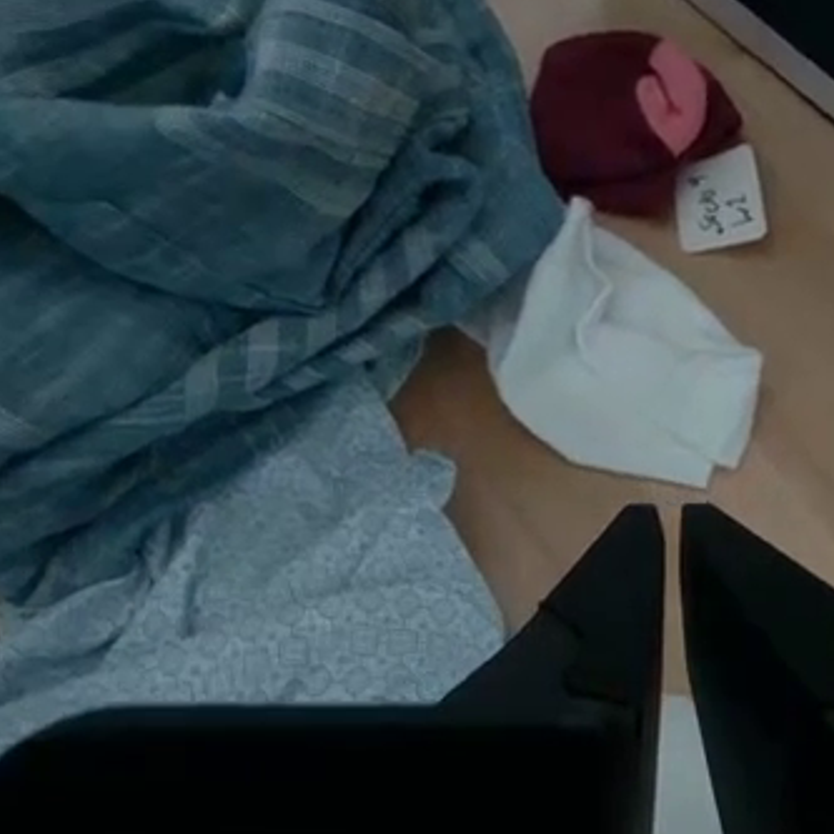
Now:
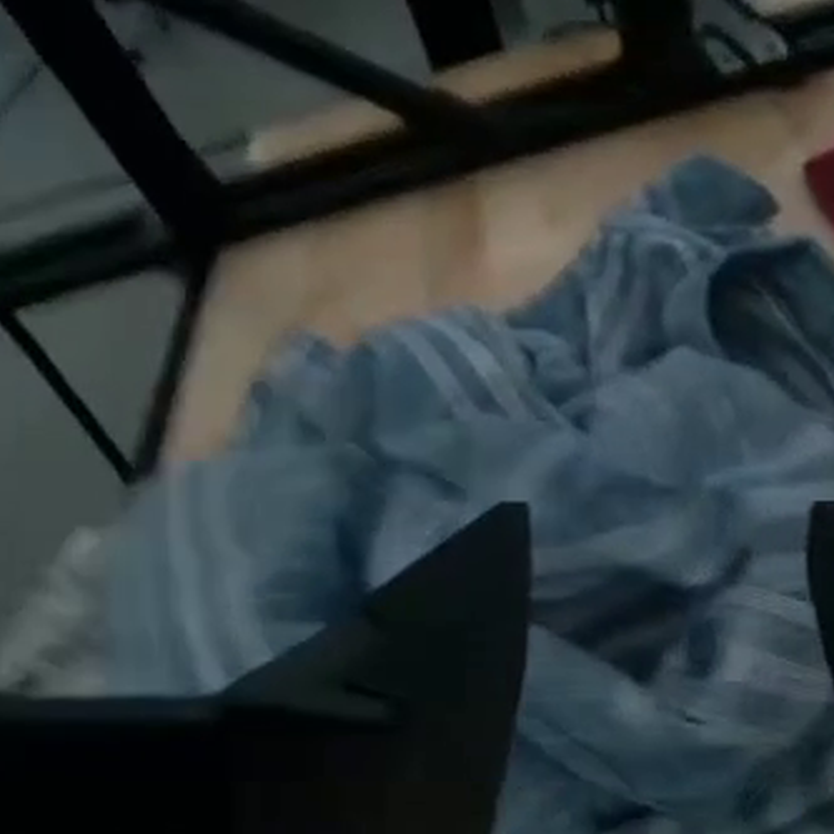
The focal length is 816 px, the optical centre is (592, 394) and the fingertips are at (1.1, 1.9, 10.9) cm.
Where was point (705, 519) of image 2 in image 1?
out of view
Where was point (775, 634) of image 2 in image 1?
[297, 28]
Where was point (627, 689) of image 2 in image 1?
[166, 110]
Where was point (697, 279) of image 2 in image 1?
out of view
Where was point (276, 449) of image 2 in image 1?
out of view
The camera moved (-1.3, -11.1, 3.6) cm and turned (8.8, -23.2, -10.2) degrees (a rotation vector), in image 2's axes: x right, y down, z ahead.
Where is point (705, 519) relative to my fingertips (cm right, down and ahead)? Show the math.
Same point in image 1: out of view, so can't triangulate
Depth ≈ 19.1 cm
Right of the camera = (x − centre x) × depth ÷ focal length = (705 − 592) × 19.1 ÷ 816 = 2.6 cm
Down from the camera = (y − centre y) × depth ÷ focal length = (519 − 394) × 19.1 ÷ 816 = 2.9 cm
From the fingertips = (right, down, depth) − fingertips = (2.6, 2.9, 19.1) − (1.1, 1.9, 10.9) = (1.5, 1.0, 8.2) cm
Between the fingers? no
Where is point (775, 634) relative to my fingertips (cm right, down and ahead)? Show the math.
Same point in image 1: (297, 28)
Lens distortion: small
With the camera's turn undone = (297, 28) rotated by (-8.8, 23.2, 10.2) degrees = (696, 169)
Parallax in y = 169 − 634 = -465 px
Pixels from centre = 169 − 394 = -225 px
Depth = (focal length × move down − pixels from centre × move ahead) ÷ parallax = (816 × (-11.1) − (-225) × 3.6) ÷ (-465) = (-9057.6 − (-810)) ÷ (-465) = -8247.6 ÷ (-465) = 17.7 cm
Right of the camera = (x − centre x) × depth ÷ focal length = (775 − 592) × 17.7 ÷ 816 = 4.0 cm
Down from the camera = (y − centre y) × depth ÷ focal length = (634 − 394) × 17.7 ÷ 816 = 5.2 cm
From the fingertips = (right, down, depth) − fingertips = (4.0, 5.2, 17.7) − (1.1, 1.9, 10.9) = (2.9, 3.3, 6.8) cm
Between the fingers? no
